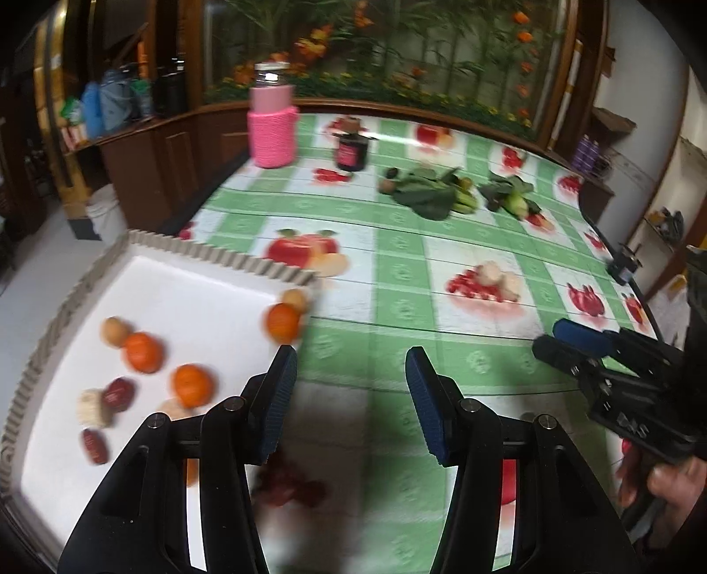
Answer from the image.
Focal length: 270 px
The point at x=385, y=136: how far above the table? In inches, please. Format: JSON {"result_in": 1.2}
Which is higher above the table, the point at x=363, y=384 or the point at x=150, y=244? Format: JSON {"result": "point at x=150, y=244"}
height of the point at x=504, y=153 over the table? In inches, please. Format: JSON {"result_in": 2.5}
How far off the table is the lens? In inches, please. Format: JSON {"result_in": 7.5}
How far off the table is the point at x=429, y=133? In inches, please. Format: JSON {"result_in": 2.2}
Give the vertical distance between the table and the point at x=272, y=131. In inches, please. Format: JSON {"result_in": 2.8}
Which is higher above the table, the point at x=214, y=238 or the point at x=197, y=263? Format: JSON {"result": "point at x=197, y=263"}
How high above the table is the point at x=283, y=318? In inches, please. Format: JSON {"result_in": 1.2}
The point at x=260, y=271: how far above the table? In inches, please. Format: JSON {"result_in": 1.1}
